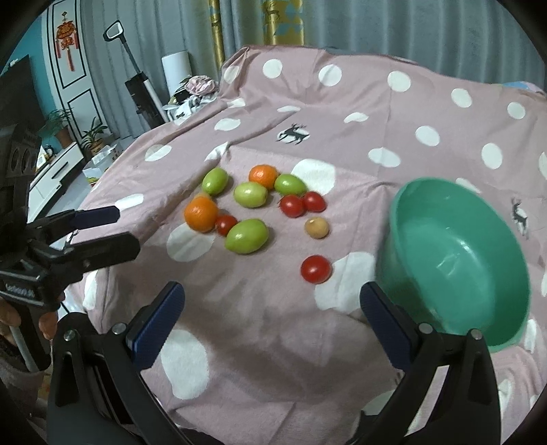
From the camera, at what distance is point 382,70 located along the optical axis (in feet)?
1.36

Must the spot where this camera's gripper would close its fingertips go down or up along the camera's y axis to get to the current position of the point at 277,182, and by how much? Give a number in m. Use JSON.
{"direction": "up", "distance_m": 0.094}

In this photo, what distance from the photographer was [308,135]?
0.43 m

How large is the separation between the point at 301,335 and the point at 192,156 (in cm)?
39.7

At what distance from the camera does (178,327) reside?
15.3 cm

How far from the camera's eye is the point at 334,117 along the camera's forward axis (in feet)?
1.62

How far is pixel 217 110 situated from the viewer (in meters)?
0.56

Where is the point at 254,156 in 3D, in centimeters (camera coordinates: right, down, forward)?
(-3.4, -11.4, 34.2)

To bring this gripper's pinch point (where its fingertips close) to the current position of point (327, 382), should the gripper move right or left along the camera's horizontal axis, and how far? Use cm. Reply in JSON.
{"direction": "right", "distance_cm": 3.7}

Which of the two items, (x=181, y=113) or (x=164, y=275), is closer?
(x=164, y=275)

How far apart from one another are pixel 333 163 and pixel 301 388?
0.34m

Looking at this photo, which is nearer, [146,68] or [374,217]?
[374,217]

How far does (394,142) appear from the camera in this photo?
0.40 m

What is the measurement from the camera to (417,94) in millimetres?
394

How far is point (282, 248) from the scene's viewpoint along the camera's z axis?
9.59 inches

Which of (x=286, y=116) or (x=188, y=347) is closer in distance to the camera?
(x=188, y=347)

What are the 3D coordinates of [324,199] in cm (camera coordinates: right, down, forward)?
(6.7, -3.4, 27.5)

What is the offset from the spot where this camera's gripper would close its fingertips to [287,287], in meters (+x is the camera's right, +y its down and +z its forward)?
(0.011, 0.029, 0.081)

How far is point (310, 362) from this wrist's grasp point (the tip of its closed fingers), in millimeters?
72

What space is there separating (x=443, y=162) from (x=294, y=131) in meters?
0.36

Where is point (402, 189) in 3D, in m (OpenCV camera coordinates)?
(0.133, -0.036, 0.187)

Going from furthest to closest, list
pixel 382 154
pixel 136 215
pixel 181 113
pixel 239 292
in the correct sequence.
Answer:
pixel 181 113 → pixel 382 154 → pixel 136 215 → pixel 239 292

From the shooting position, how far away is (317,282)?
20.3 centimetres

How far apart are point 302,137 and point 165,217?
12.47 inches

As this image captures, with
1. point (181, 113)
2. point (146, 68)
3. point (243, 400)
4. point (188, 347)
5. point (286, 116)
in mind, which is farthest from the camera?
point (146, 68)

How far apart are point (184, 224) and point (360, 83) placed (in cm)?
57.0

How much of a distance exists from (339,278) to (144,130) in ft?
6.86
